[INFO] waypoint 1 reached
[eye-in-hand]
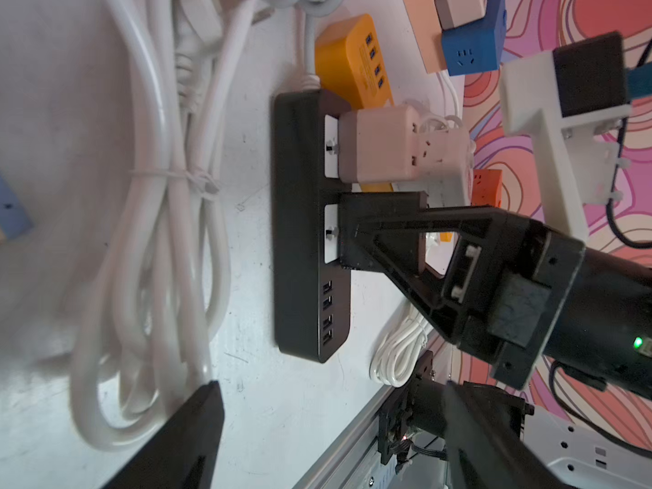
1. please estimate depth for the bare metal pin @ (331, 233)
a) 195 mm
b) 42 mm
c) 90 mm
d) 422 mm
a) 195 mm
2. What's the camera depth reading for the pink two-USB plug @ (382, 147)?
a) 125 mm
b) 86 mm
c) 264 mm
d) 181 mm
d) 181 mm
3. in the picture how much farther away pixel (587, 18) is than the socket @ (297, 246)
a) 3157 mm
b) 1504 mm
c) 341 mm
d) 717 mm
c) 341 mm
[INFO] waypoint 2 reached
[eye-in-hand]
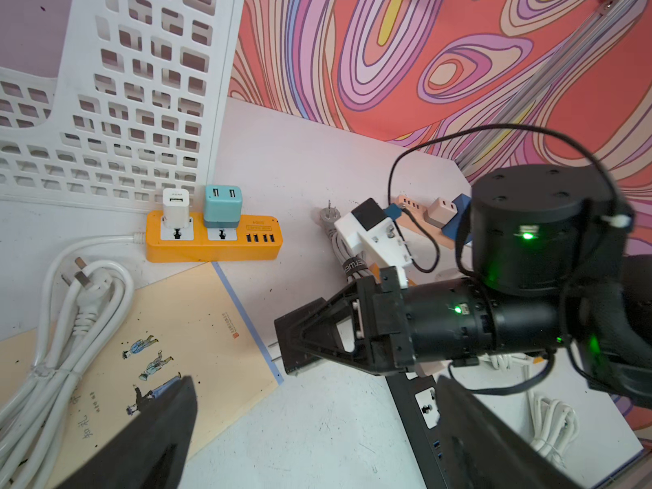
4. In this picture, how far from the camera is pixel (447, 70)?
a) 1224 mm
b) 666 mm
b) 666 mm
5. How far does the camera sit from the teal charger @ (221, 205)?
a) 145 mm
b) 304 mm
b) 304 mm
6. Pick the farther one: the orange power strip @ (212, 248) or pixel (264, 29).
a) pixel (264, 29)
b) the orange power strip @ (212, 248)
a) pixel (264, 29)
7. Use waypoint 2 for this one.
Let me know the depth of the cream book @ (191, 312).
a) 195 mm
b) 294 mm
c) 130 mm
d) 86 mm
b) 294 mm
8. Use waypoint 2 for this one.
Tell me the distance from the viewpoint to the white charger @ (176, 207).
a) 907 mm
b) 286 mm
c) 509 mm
b) 286 mm
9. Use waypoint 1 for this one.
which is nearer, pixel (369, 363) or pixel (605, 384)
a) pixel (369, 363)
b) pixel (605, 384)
b) pixel (605, 384)
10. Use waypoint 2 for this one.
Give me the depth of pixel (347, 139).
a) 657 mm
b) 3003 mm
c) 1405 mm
a) 657 mm
